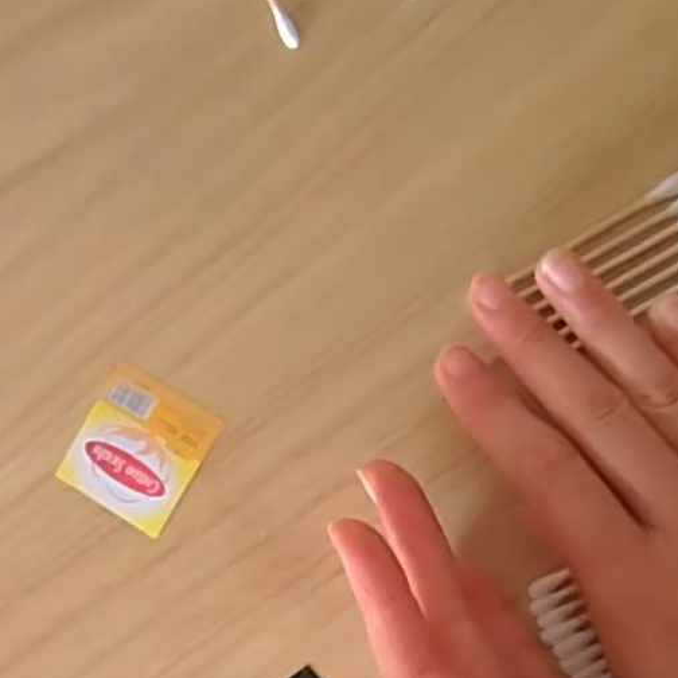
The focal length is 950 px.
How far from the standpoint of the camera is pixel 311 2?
30.2 centimetres

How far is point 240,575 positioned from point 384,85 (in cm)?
15.7

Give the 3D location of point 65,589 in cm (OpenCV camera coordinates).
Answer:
(-8.8, 8.0, 29.1)

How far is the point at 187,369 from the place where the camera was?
0.294 m

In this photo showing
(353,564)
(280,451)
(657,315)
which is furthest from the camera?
(280,451)

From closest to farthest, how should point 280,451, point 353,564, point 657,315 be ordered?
point 353,564 → point 657,315 → point 280,451

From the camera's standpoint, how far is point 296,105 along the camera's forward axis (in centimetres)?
30.1

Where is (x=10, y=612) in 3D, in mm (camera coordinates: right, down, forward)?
(-106, 88, 293)

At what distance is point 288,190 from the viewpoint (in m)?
0.298

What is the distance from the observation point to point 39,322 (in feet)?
0.981

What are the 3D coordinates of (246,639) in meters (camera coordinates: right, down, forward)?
(-0.029, 0.094, 0.286)

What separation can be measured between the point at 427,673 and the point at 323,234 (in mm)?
136

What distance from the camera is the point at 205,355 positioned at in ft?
0.966

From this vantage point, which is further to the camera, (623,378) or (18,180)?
(18,180)

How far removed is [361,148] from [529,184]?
0.052 meters

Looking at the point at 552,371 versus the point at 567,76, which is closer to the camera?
the point at 552,371

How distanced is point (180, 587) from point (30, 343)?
0.300 ft

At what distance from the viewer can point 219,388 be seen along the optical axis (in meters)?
0.293

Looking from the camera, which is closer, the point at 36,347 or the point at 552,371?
the point at 552,371

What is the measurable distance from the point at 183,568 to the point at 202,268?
0.309 ft

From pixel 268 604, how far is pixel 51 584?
7.1 cm

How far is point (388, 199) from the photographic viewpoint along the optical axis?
0.973 ft

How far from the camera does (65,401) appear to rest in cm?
29.7
